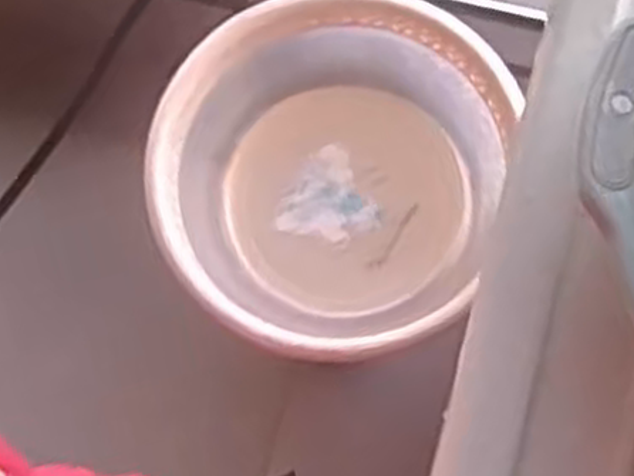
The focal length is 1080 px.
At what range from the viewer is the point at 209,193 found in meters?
1.16

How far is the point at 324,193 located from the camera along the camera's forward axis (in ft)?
3.83

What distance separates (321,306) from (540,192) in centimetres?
55.2

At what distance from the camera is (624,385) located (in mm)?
601

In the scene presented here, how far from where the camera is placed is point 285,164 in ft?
3.85

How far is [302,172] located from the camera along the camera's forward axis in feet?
3.84

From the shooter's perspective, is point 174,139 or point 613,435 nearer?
point 613,435

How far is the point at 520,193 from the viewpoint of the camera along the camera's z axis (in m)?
0.61

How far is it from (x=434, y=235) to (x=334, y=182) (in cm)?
12.2

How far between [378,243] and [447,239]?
72 millimetres

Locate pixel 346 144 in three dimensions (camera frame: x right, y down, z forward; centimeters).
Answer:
(3.2, -10.2, 117.1)

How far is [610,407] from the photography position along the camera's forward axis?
1.979 feet

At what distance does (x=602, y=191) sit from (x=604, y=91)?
53mm

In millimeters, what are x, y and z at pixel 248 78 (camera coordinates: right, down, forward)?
(-73, -168, 1141)

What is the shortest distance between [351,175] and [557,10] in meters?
0.53

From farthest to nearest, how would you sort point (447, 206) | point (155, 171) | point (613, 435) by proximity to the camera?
point (447, 206)
point (155, 171)
point (613, 435)

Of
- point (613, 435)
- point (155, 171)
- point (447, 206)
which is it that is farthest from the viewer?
point (447, 206)

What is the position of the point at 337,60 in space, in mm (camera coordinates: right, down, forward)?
(22, -188, 1142)

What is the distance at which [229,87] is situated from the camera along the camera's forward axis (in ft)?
3.72

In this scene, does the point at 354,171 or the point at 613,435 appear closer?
the point at 613,435

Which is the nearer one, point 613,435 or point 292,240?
point 613,435

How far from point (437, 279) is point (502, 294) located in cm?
51.9

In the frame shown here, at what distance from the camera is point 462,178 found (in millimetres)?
1158
